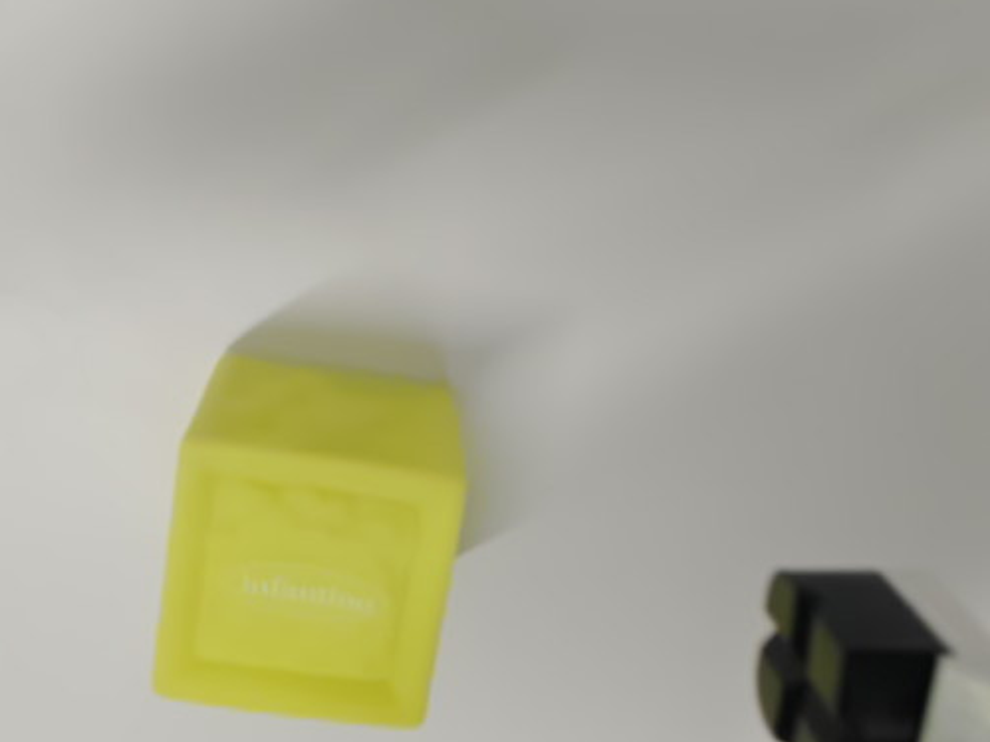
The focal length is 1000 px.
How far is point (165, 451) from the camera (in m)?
0.243
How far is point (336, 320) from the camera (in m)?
0.233
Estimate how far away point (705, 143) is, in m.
0.221
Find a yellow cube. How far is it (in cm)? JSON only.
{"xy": [320, 475], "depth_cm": 18.7}
